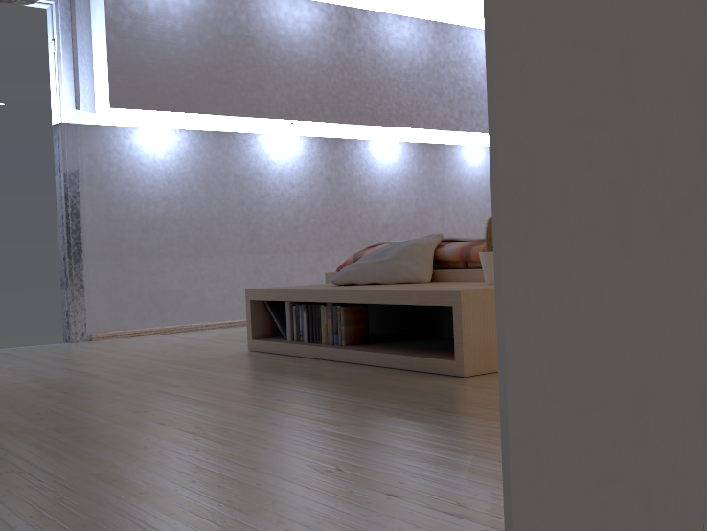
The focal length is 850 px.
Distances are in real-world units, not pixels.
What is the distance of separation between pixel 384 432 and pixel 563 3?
4.12ft

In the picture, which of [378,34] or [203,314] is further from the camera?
[378,34]

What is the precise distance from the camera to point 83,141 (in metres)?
5.06

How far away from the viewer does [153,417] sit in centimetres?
247

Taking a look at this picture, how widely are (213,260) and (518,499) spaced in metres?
4.65

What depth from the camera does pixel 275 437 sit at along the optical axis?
2124 millimetres

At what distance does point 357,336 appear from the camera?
373 cm

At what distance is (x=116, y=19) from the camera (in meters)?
4.97

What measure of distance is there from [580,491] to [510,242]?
0.36 metres

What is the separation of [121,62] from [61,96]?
0.41m

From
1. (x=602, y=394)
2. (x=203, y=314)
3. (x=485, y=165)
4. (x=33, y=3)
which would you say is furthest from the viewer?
(x=485, y=165)

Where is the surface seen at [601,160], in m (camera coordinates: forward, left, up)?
(1.20, -0.35, 0.15)

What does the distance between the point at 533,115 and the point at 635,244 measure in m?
0.27

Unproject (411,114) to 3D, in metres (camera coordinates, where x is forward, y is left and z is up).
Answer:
(6.37, -0.43, 1.13)

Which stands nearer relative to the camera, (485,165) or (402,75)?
(402,75)

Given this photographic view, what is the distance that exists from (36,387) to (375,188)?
3.68 meters

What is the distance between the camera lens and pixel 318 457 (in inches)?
74.5

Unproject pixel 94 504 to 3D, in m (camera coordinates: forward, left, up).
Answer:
(1.58, 0.49, -0.45)

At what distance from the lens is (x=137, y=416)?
8.17ft

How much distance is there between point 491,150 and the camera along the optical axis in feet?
3.55

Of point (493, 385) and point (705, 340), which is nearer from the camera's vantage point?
point (705, 340)

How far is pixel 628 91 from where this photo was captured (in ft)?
4.08

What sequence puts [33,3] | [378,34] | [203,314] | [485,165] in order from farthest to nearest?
[485,165] > [378,34] > [203,314] > [33,3]
